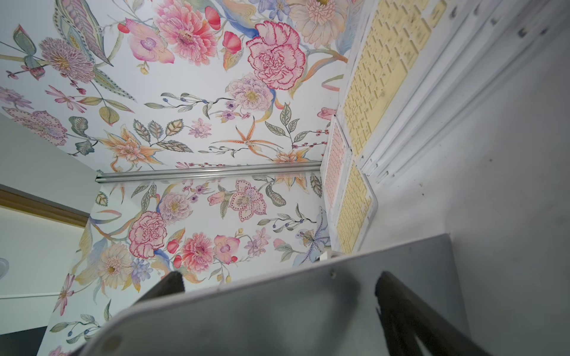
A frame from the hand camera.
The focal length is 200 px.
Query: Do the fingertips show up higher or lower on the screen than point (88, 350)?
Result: Higher
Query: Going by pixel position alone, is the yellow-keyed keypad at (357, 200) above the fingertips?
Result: Yes
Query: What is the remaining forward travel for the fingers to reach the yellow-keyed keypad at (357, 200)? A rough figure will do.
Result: Approx. 27 centimetres
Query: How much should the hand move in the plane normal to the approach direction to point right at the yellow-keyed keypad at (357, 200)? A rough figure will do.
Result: 15 centimetres to the right, 14 centimetres down
